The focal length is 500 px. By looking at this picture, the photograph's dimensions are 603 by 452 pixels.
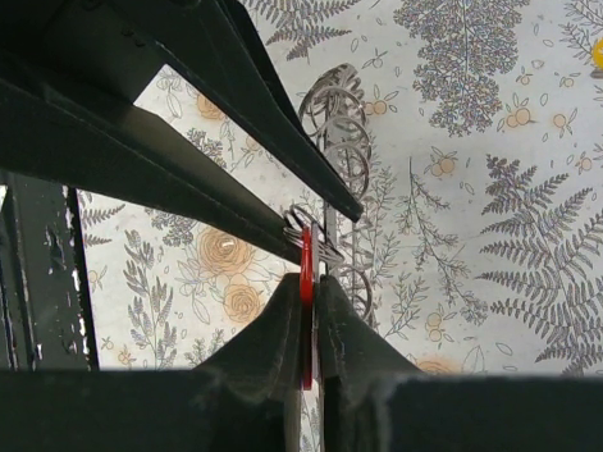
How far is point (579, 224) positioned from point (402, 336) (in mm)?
139

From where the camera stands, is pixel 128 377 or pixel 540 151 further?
pixel 540 151

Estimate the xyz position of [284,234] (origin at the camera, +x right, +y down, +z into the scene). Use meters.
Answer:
(-0.005, 0.003, 0.145)

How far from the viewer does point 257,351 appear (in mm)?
88

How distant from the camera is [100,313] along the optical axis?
0.372 m

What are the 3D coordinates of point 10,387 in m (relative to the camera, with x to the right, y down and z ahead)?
(-0.020, 0.011, 0.034)

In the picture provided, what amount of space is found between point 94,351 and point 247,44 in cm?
29.5

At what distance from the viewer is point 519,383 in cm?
3.3

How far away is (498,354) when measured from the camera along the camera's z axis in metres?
0.331

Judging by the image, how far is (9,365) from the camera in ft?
1.240

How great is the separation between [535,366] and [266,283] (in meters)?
0.189

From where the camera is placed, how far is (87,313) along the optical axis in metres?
0.373

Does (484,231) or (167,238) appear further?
(167,238)

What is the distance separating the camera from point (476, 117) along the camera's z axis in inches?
13.27

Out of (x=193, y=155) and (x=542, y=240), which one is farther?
(x=542, y=240)

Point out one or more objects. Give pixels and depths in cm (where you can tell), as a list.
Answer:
- red key [307,260]: 13.8 cm
- silvery keyring [343,129]

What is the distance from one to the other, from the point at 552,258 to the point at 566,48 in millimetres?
142

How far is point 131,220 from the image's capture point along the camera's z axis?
0.370 metres
